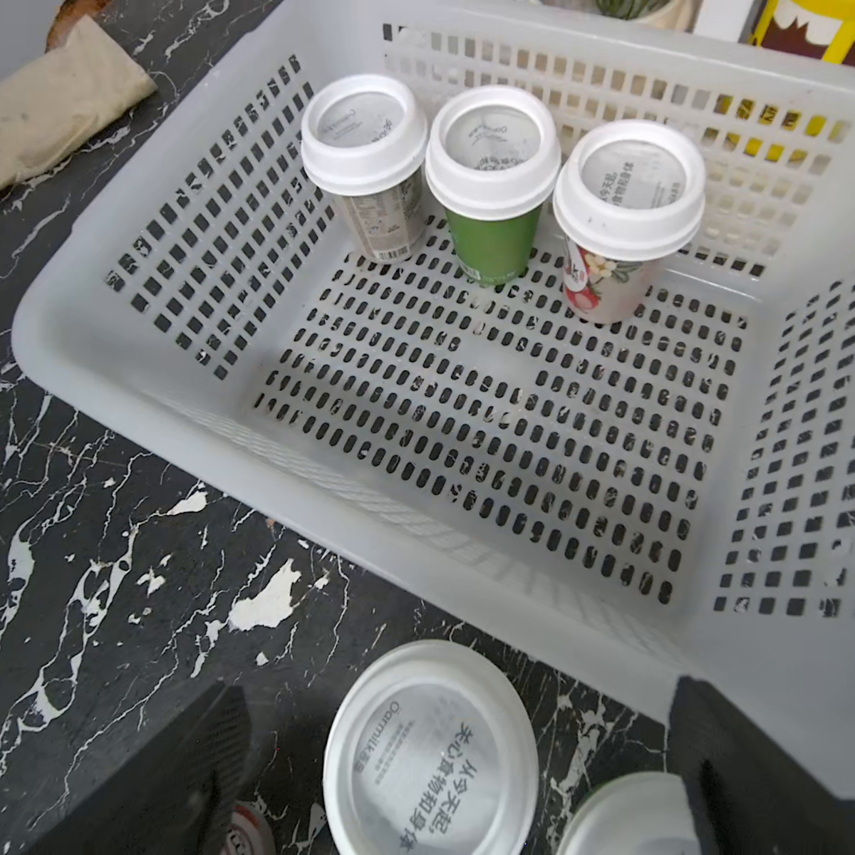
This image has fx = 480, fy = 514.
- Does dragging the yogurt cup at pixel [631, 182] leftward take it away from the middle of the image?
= no
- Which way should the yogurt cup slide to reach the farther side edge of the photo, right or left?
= left
